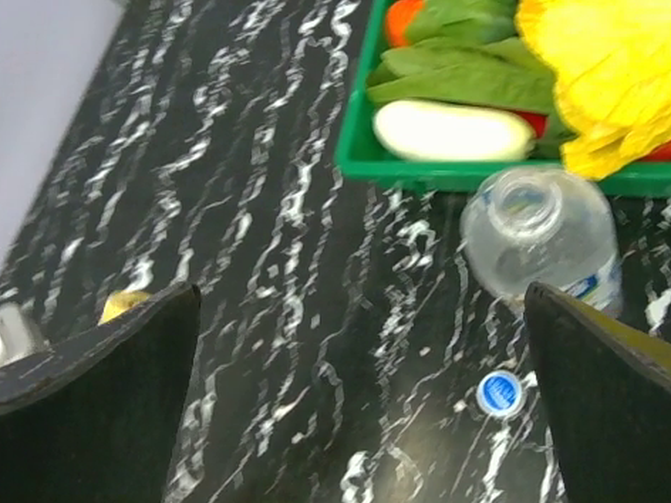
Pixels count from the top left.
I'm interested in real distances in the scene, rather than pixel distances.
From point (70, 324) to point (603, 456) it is 24.6 inches.
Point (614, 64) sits 11.3 inches from the camera.
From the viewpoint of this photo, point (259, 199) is 22.0 inches away.
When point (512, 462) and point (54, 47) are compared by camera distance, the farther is point (54, 47).
